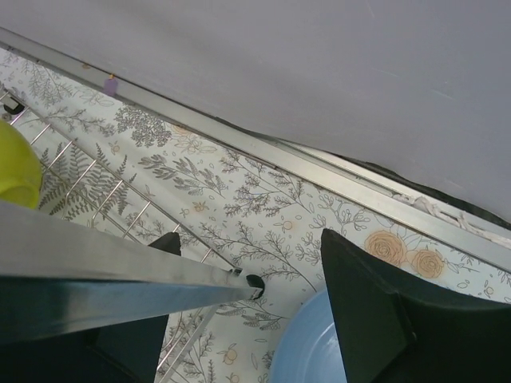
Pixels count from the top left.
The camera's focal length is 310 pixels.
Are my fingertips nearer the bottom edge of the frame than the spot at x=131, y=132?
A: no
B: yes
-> B
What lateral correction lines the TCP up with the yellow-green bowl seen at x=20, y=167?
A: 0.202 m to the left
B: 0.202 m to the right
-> A
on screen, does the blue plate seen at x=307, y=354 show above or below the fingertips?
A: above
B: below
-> B
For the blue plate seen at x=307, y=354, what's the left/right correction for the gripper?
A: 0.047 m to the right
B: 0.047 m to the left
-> A
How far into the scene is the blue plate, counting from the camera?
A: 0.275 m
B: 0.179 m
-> A
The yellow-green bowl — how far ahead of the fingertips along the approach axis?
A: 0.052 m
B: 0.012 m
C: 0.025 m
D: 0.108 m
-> D
